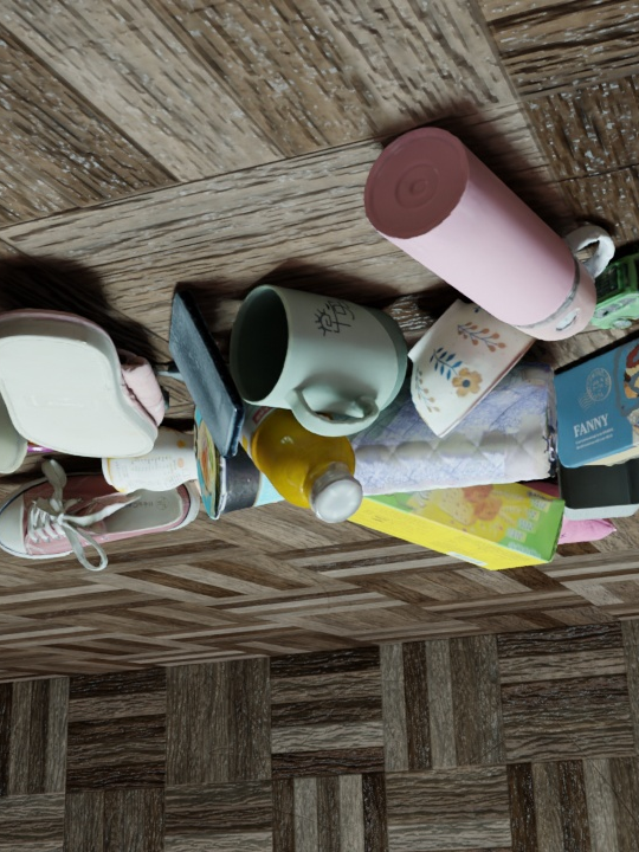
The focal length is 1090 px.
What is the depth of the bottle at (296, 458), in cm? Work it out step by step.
Opposite edges: (244, 425), (363, 492)
Actual span across the line of sight ≈ 10.3 cm
Span in pixels = √((363 − 244)² + (492 − 425)²) = 137 px
Distance = focal length × actual span ÷ span in pixels = 1090 × 10.3 ÷ 137 = 81.9 cm
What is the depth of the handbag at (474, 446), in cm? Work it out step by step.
Opposite edges: (351, 439), (554, 419)
Actual span across the line of sight ≈ 16.9 cm
Span in pixels = √((554 − 351)² + (439 − 419)²) = 204 px
Distance = focal length × actual span ÷ span in pixels = 1090 × 16.9 ÷ 204 = 90.3 cm
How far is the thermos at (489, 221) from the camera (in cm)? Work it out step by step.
Opposite edges: (374, 162), (596, 303)
Actual span across the line of sight ≈ 15.8 cm
Span in pixels = √((596 − 374)² + (303 − 162)²) = 263 px
Distance = focal length × actual span ÷ span in pixels = 1090 × 15.8 ÷ 263 = 65.5 cm
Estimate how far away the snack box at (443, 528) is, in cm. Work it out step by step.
Opposite edges: (350, 521), (564, 503)
Actual span across the line of sight ≈ 22.1 cm
Span in pixels = √((564 − 350)² + (521 − 503)²) = 215 px
Distance = focal length × actual span ÷ span in pixels = 1090 × 22.1 ÷ 215 = 112.0 cm
